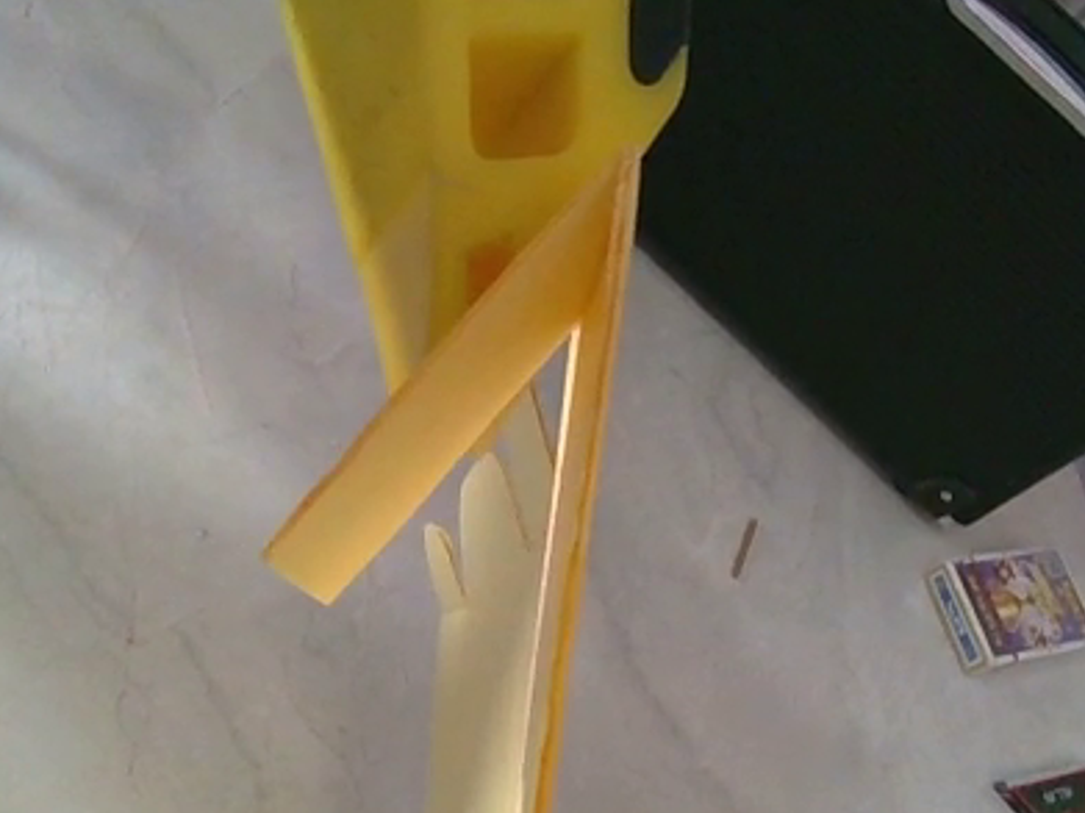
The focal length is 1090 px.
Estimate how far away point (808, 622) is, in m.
0.546
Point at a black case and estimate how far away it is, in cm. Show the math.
Pixel: (983, 284)
Endpoints: (767, 360), (1083, 30)
Apparent span = √((1083 − 767)² + (360 − 30)²) = 457 px
True span ≈ 21.0 cm
Depth = focal length × true span ÷ apparent span = 1090 × 21.0 ÷ 457 = 50.1 cm
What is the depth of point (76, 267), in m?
0.481
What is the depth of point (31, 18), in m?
0.531
